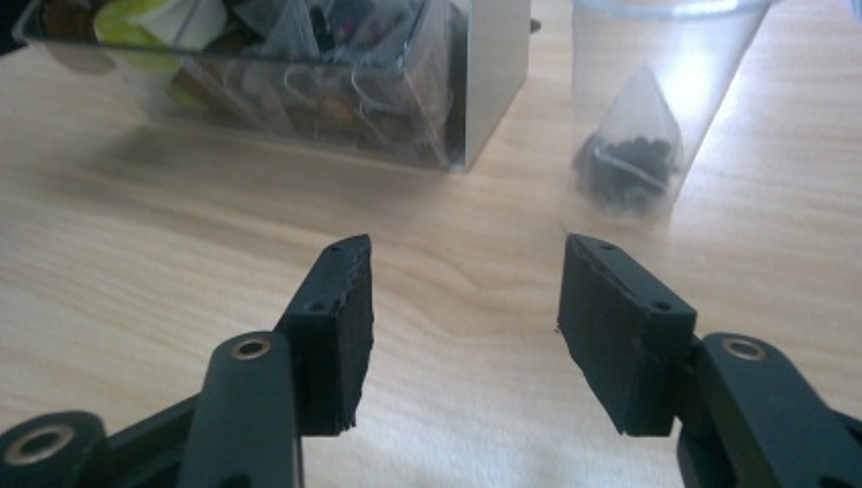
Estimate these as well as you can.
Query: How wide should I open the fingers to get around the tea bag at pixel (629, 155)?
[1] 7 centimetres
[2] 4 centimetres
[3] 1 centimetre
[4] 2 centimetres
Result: 2
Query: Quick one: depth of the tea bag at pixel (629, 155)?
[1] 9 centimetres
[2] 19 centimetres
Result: 2
